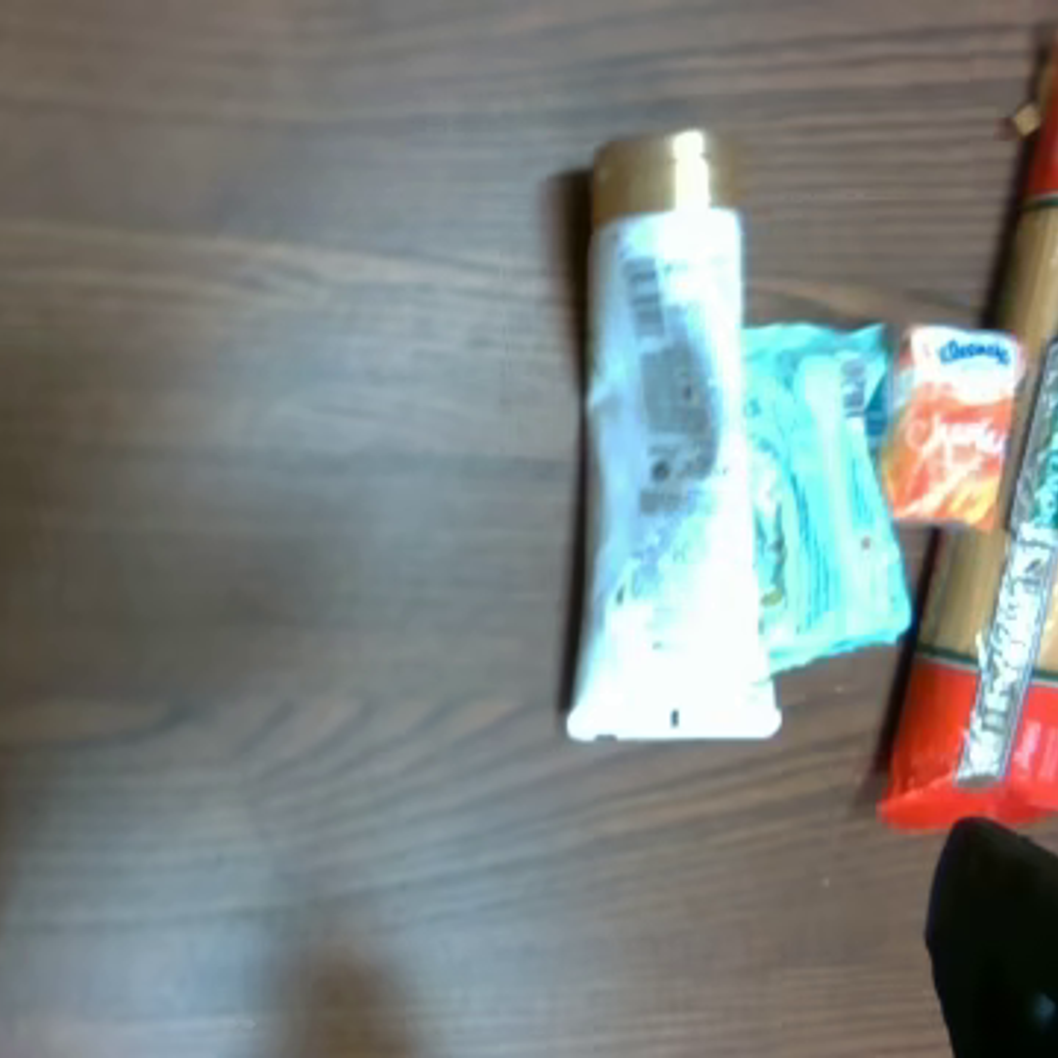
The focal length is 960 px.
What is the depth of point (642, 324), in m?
0.313
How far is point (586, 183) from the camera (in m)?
0.345
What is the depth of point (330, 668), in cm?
34.9
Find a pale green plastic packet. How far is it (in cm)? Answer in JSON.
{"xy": [833, 577], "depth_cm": 34.7}
